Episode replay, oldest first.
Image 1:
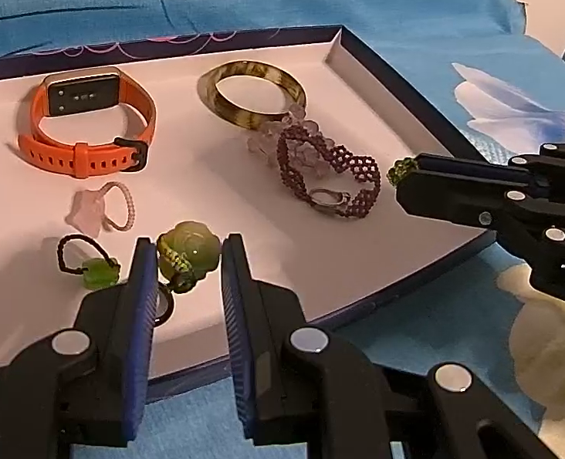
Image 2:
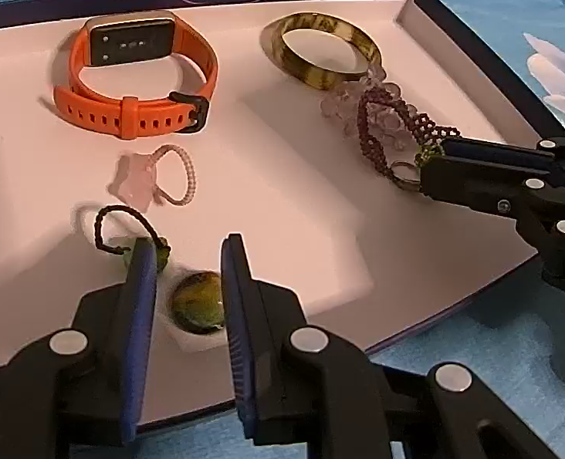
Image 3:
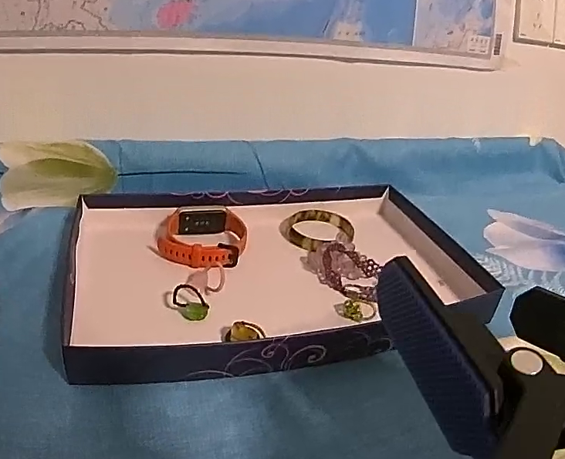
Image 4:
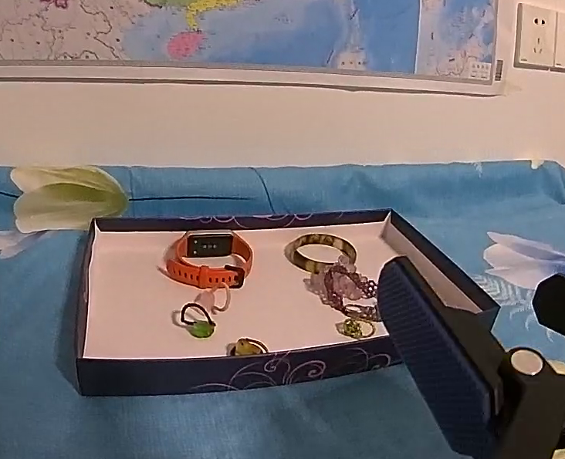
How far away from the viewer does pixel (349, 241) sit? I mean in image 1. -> ~23.5 centimeters
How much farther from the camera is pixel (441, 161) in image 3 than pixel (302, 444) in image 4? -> 32.2 centimeters
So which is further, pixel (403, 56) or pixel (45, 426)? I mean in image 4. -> pixel (403, 56)
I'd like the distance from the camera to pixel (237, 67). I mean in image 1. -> ~29.3 centimeters
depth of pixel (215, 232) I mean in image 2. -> ~17.0 centimeters
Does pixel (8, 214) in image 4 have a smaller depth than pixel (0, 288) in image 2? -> no
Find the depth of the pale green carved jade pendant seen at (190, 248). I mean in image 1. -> ~12.5 centimeters
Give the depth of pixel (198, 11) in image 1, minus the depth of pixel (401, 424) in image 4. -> 5.2 centimeters
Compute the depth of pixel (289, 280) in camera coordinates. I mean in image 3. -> ~36.4 centimeters
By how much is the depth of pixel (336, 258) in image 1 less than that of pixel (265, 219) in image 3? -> 20.6 centimeters
